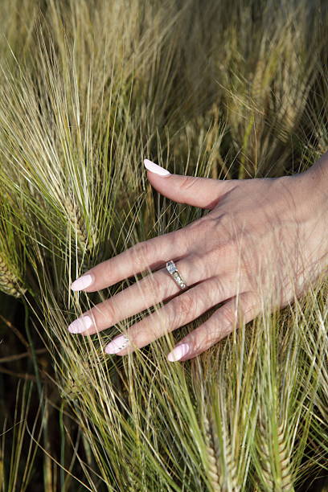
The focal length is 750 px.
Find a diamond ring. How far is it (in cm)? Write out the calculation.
Pixel: (175, 274)
Endpoints: (167, 261), (184, 288)
Size in the image = √((184 − 167)² + (288 − 261)²) = 32 px
Physical size ≈ 1.9 cm
Distance from the camera = focal length × physical size ÷ size in the image = 750 × 1.9 ÷ 32 = 44.5 cm
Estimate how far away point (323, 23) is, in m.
0.598
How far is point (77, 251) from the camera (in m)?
0.468
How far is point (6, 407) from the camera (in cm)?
53.1
